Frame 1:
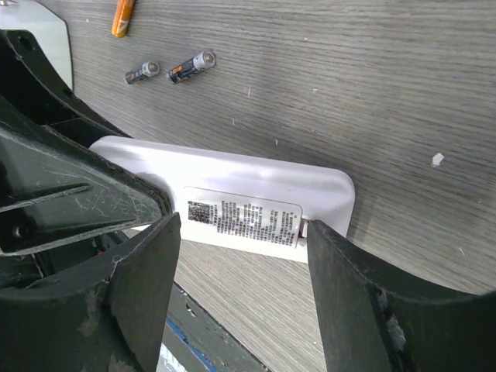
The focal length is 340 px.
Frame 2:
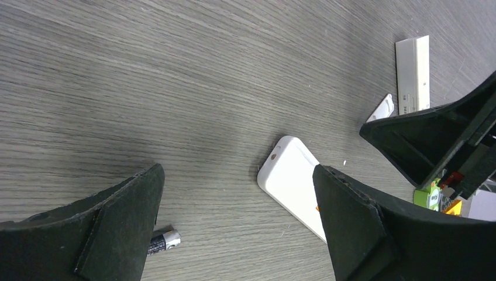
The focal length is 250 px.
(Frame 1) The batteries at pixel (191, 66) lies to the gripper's left.
